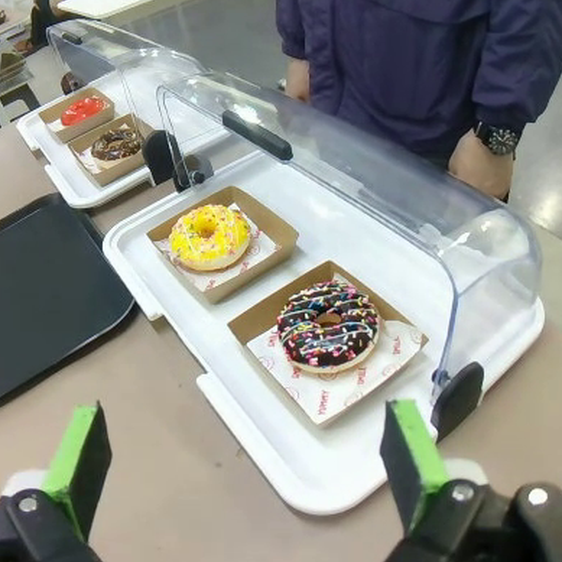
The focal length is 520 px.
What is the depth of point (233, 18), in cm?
391.4
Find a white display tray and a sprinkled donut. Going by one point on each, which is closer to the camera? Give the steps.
White display tray: at (325, 468), depth: about 39.2 cm
Sprinkled donut: at (328, 324), depth: about 45.7 cm
Depths: 39.2 < 45.7
Answer: white display tray
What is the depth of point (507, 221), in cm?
33.0
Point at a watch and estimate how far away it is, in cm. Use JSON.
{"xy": [502, 139], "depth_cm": 60.0}
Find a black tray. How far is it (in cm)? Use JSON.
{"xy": [26, 292], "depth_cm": 64.8}
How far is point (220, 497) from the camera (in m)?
0.401
